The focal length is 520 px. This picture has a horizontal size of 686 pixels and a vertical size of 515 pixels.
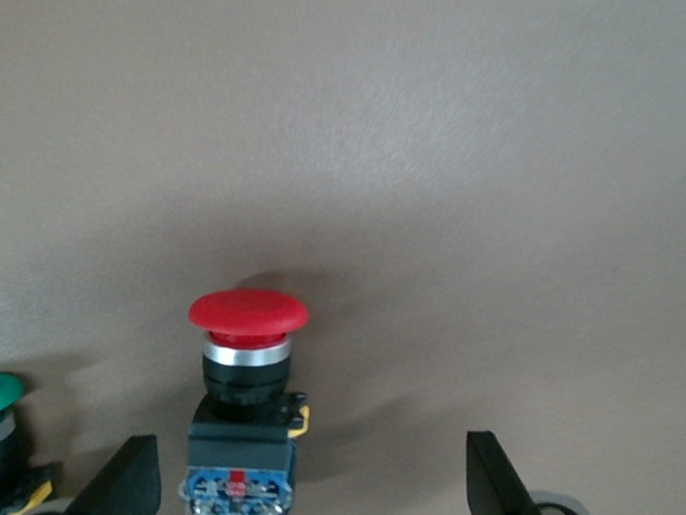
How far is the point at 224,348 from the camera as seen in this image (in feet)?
0.587

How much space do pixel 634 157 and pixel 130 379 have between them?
0.697 feet

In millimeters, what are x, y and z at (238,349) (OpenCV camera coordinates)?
(-36, 31, 179)

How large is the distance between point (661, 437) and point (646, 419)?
0.034 feet

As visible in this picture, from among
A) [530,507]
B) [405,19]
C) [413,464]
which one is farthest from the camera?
[413,464]

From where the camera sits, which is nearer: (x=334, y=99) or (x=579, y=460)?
(x=334, y=99)

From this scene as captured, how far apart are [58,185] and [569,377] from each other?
21.0cm

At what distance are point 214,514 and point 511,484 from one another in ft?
0.354

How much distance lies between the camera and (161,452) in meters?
0.208

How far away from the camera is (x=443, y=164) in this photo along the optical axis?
19.6 centimetres

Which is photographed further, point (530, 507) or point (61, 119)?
point (61, 119)

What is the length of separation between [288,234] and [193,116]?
5.5cm

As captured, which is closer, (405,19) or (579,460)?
(405,19)

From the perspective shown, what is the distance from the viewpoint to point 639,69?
0.637 feet

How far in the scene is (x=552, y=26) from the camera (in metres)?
0.191

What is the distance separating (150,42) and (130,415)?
0.141m

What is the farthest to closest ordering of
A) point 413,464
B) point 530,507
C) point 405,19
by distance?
point 413,464 > point 405,19 > point 530,507

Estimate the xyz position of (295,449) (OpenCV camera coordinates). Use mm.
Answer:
(-19, 75, 204)

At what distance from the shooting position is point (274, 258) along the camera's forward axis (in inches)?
7.84

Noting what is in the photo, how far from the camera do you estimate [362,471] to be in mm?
211

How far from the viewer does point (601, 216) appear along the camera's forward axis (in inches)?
7.90

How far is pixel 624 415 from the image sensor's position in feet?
0.693

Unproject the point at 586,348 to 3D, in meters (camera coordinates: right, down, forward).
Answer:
(0.097, 0.036, 0.207)
